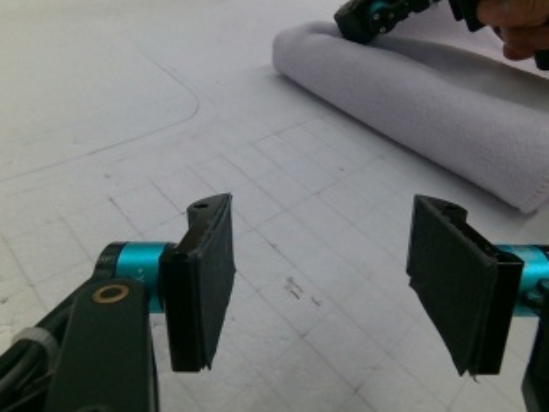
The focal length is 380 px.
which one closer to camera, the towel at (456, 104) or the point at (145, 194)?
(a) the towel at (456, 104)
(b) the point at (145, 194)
(b)
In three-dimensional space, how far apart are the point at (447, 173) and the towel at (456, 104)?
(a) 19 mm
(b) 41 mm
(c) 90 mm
(b)
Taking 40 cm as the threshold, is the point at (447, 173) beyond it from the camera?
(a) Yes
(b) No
(b)
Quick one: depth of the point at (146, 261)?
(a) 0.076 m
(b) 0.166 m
(a)
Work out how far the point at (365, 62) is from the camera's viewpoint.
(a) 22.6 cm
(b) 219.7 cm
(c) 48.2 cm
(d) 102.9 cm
(a)
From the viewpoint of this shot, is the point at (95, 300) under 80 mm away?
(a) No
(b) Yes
(b)
